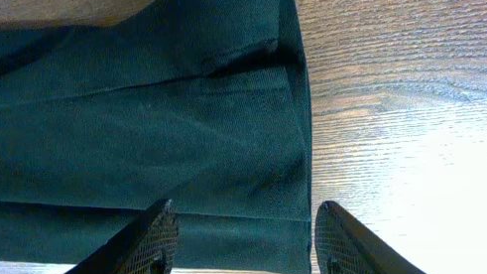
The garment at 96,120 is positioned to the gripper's left.
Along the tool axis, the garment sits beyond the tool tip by 0.112 meters.
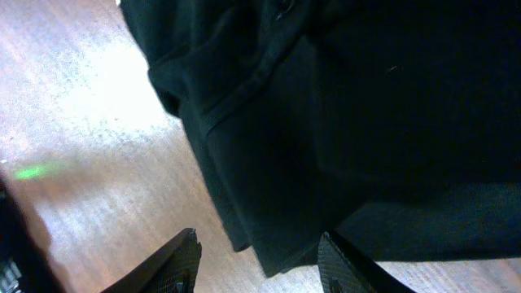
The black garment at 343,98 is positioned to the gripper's right.
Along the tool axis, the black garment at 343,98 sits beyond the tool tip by 0.011 meters.
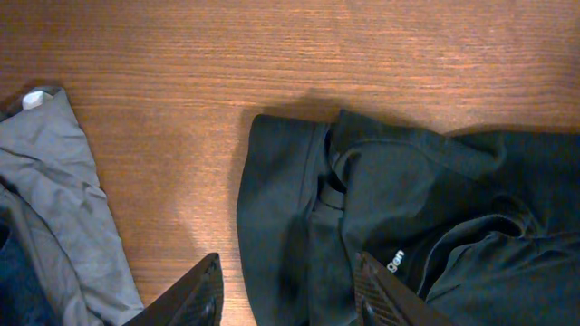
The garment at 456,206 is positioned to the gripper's right.
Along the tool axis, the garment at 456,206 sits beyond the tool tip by 0.146 meters.
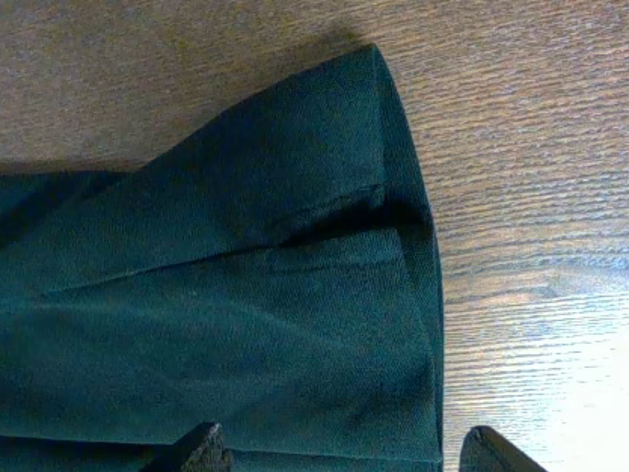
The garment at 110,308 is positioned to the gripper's left.
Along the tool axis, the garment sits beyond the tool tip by 0.105 meters.
